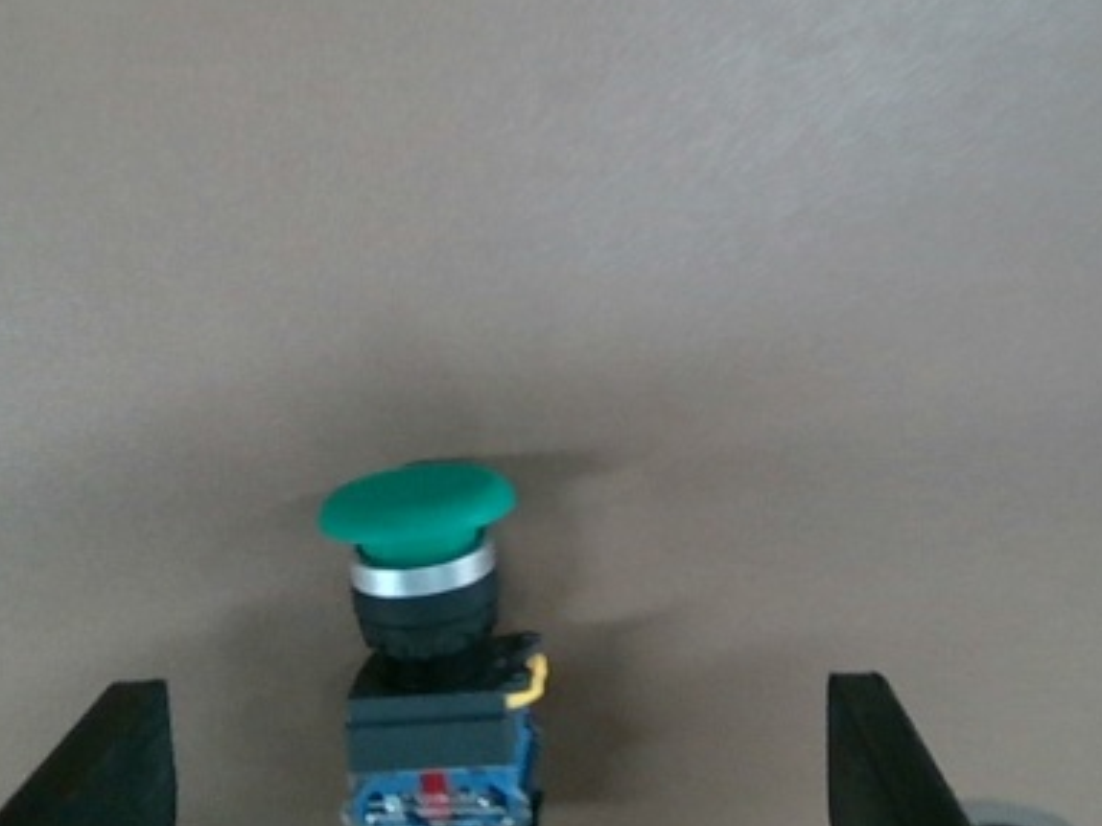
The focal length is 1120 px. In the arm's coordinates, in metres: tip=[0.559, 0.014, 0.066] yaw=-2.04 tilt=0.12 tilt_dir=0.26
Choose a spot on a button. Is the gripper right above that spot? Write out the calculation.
Button: pixel (433, 689)
Going straight down, the gripper lands at: (546, 568)
Error right in the image ~ -0.020 m
Error up in the image ~ -0.018 m
Image right, in the arm's axes = (cos(yaw), sin(yaw)) = (cos(-2.04), sin(-2.04)) = (-0.452, -0.892)
Image up, in the arm's axes = (-sin(yaw), cos(yaw)) = (0.892, -0.452)
Move = error right * image right + error up * image up = -0.020 * (-0.452, -0.892) + (-0.018) * (0.892, -0.452) = (-0.007, 0.026) m
Goal = tip + move = (0.559, 0.014) + (-0.007, 0.026) = (0.552, 0.040) m
Distance to move = sqrt((-0.007)**2 + 0.026**2) = 0.027 m
Lined up (within 0.02 m)? 0.027 >= 0.02, so no
